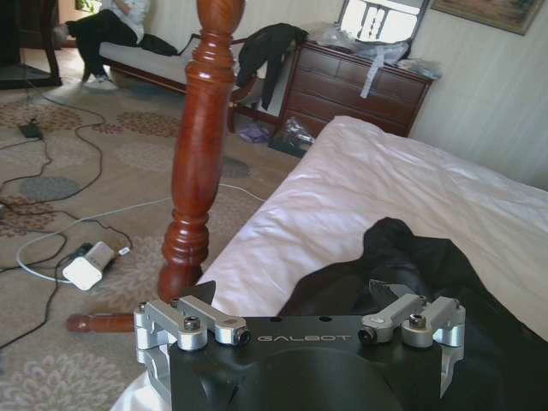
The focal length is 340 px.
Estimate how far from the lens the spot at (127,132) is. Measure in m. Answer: Approx. 2.42 m
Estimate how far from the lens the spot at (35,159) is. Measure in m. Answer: Approx. 1.78 m
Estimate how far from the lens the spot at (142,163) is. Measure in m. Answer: Approx. 2.06 m
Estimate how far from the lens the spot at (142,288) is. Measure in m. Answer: Approx. 1.22 m
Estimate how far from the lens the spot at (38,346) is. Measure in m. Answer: Approx. 0.94 m
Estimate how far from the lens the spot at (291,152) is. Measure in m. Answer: Approx. 2.96 m
